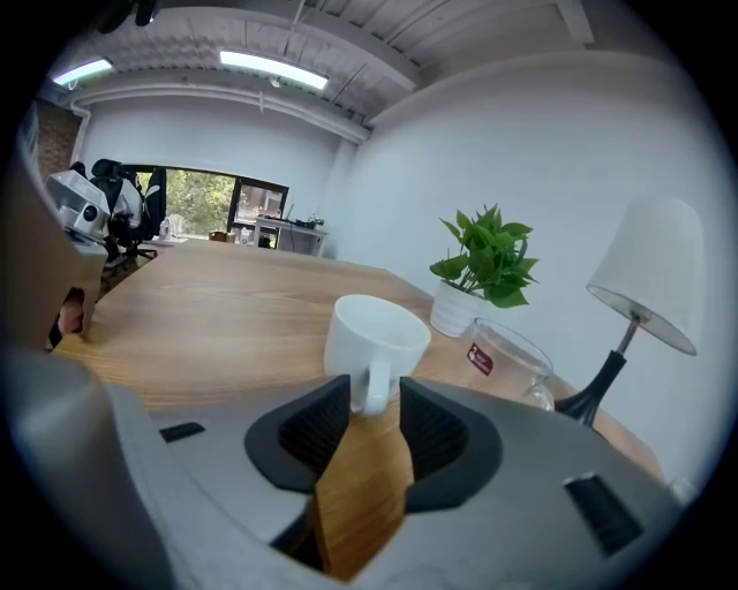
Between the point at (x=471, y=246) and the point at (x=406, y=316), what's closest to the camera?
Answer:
The point at (x=406, y=316).
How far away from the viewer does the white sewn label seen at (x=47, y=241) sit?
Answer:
Not in frame.
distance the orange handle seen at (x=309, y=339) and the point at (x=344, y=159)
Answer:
Not visible.
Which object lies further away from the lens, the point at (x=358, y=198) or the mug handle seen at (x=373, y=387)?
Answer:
The point at (x=358, y=198).
